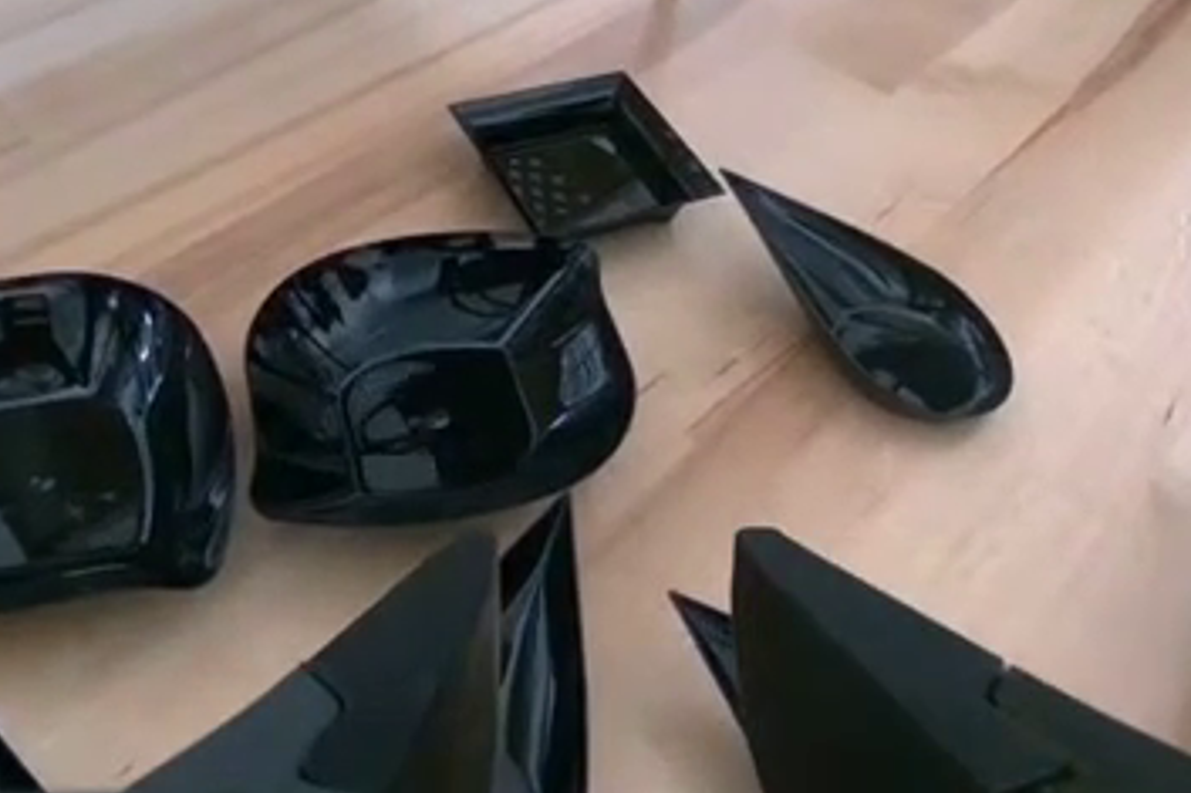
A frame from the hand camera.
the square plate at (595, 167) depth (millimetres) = 338
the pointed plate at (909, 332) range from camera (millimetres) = 303
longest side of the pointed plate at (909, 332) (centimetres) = 9.1
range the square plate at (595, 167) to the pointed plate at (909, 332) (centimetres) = 10.6
